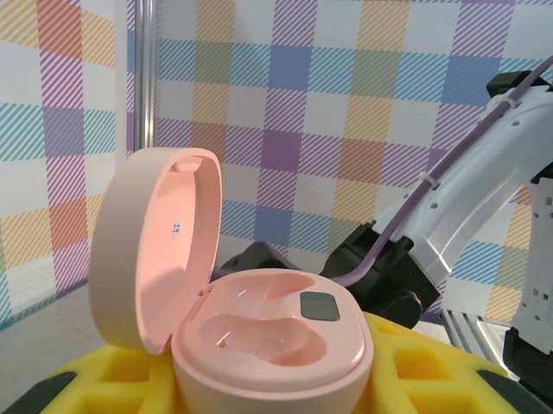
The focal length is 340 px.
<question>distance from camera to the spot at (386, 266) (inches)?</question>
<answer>9.6 inches, roughly.</answer>
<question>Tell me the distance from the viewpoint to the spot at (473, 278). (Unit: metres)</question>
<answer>Estimated at 0.707 metres.</answer>
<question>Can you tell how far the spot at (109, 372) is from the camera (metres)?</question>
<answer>It's 0.062 metres away.</answer>
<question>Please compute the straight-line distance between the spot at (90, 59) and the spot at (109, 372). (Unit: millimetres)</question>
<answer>It comes to 738 millimetres.</answer>
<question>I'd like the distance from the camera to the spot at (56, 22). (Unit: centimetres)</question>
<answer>Approximately 56.6 centimetres.</answer>
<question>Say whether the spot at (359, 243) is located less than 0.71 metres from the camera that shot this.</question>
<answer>Yes.</answer>
